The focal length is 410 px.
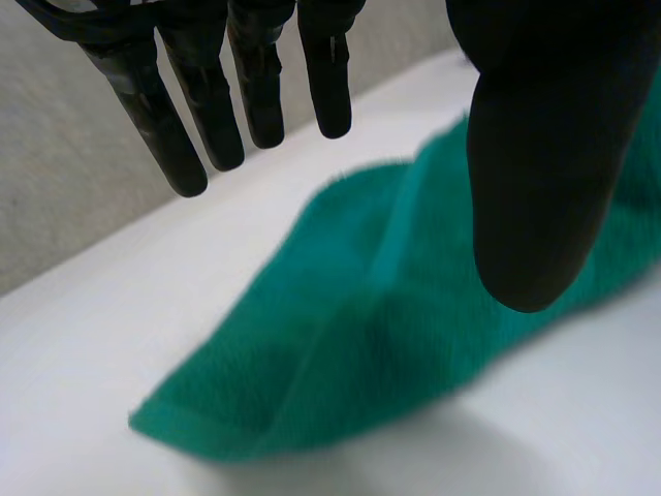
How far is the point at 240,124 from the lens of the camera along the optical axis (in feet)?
2.285

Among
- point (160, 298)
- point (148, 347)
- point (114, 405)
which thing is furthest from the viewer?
point (160, 298)

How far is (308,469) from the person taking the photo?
0.164m

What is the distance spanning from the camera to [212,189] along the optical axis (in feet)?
1.982

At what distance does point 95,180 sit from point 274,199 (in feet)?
1.037

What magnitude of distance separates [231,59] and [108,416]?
0.597m

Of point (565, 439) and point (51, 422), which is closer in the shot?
point (565, 439)

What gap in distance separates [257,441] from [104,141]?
0.557 m

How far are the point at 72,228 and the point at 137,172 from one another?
0.123 meters

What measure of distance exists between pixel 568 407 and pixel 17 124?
660mm

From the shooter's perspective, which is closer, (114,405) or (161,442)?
(161,442)

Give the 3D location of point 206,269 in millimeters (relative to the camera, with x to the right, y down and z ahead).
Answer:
(-110, 16, 356)

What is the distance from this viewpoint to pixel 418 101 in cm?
58.8

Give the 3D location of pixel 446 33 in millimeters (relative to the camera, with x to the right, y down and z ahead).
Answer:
(272, -516, 952)

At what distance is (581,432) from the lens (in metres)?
0.144

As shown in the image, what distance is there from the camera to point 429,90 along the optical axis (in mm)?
628

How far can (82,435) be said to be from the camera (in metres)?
0.225

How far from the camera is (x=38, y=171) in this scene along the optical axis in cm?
54.5

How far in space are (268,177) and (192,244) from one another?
16.3cm

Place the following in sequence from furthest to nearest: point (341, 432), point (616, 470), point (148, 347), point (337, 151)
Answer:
1. point (337, 151)
2. point (148, 347)
3. point (341, 432)
4. point (616, 470)

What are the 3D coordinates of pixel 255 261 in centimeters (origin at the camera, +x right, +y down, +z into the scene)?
(-6.2, 0.9, 33.2)

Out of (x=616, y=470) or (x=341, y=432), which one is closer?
(x=616, y=470)

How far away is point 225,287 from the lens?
1.022 ft
